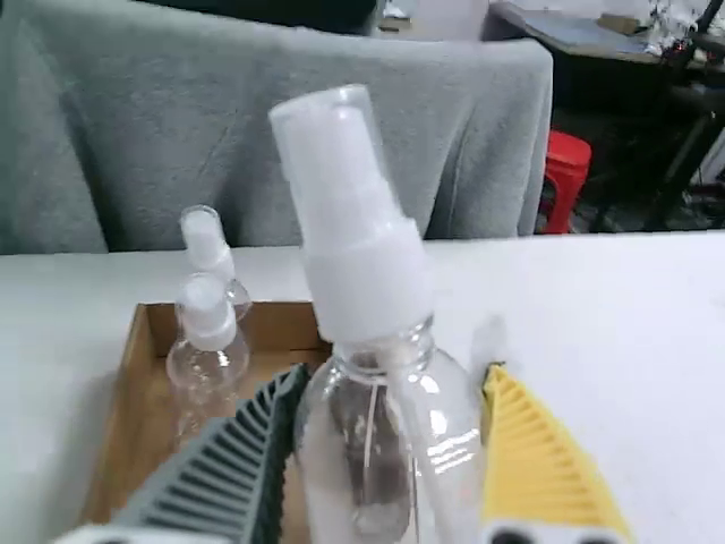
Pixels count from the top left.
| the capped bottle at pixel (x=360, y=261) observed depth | 8.7 centimeters. |
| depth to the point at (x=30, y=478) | 29.1 centimeters. |
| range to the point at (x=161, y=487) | 8.3 centimeters. |
